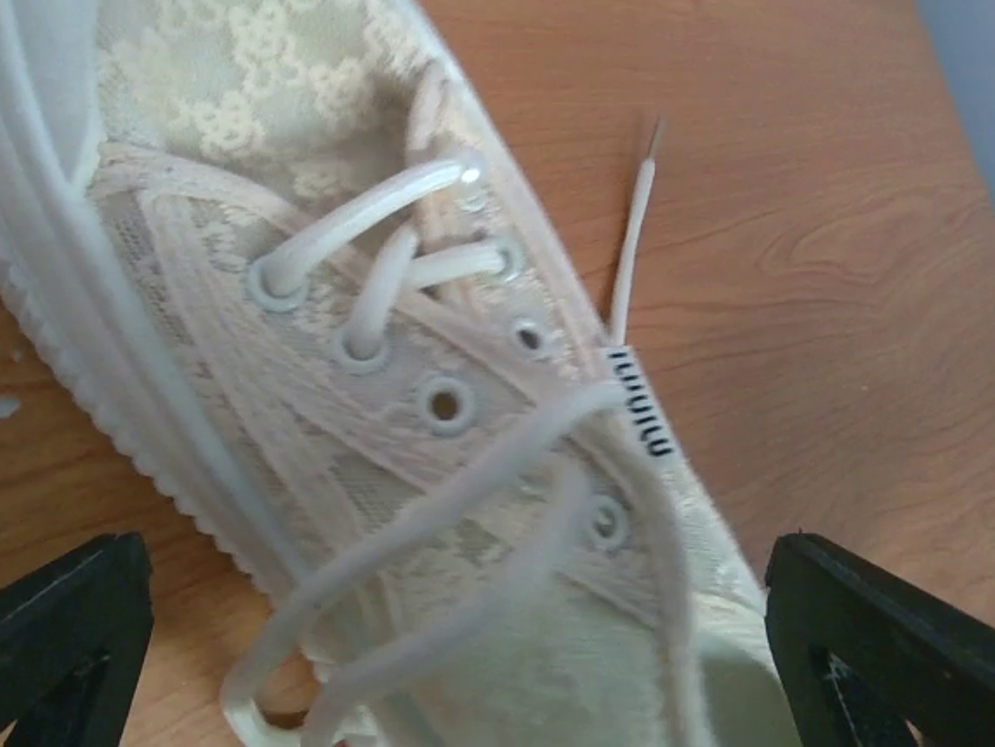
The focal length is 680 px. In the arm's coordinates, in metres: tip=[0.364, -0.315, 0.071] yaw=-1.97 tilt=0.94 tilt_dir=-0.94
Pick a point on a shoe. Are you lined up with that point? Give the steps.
Shoe: pixel (245, 204)
Spot straight below the gripper: (452, 578)
Gap right in the picture ≈ -0.031 m
Gap up in the picture ≈ 0.056 m
Picture right, in the arm's axes = (cos(yaw), sin(yaw)) = (cos(-1.97), sin(-1.97)) = (-0.389, -0.921)
Picture up, in the arm's axes = (-sin(yaw), cos(yaw)) = (0.921, -0.389)
Move = gap right × picture right + gap up × picture up = -0.031 × (-0.389, -0.921) + 0.056 × (0.921, -0.389) = (0.064, 0.007) m
Goal = tip + move = (0.364, -0.315) + (0.064, 0.007) = (0.428, -0.308) m
Length of the move = √(0.064² + 0.007²) = 0.064 m
Lined up (within 0.02 m)? 0.064 ≥ 0.02, so no
